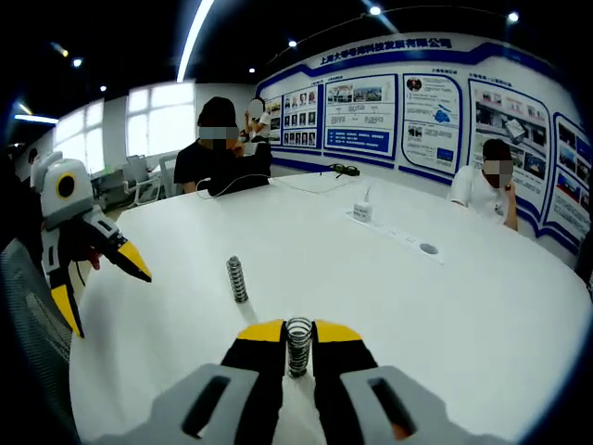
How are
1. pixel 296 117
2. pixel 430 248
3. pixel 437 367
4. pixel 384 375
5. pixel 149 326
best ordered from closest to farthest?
pixel 384 375 < pixel 437 367 < pixel 149 326 < pixel 430 248 < pixel 296 117

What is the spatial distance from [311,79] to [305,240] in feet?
10.749

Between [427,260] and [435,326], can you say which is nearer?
[435,326]

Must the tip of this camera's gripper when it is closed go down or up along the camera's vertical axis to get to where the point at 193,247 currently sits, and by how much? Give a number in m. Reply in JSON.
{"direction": "up", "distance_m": 0.029}

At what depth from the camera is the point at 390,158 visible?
6.478 ft

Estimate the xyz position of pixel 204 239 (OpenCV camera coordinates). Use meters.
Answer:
(-0.177, 0.019, 0.333)

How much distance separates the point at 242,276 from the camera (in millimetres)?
196

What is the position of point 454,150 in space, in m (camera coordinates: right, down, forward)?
(1.488, -0.756, 1.324)

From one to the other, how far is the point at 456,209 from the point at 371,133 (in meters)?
1.859

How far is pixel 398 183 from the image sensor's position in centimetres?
199.6

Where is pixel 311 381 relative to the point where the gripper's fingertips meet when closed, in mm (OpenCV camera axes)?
(6, 63, -1)

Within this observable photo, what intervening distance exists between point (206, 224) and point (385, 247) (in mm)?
366

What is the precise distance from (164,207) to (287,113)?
11.261 feet

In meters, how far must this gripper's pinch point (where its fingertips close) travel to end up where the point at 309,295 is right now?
0.098

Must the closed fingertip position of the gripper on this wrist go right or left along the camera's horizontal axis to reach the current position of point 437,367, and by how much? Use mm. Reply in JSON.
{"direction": "right", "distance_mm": 129}

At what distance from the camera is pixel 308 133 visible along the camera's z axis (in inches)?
115.69

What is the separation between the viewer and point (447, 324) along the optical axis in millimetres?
161

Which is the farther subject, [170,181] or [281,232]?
[170,181]

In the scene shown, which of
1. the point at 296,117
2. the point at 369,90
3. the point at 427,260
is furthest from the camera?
the point at 296,117

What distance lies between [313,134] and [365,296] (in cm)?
308.2

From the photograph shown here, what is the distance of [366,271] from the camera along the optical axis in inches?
10.38

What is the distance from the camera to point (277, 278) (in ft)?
0.815

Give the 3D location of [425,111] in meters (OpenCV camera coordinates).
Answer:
(1.285, -1.199, 1.413)

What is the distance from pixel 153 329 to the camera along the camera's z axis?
14.7 cm

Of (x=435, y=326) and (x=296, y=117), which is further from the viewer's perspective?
(x=296, y=117)

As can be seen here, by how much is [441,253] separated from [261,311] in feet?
1.094

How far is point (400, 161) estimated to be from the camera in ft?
6.183
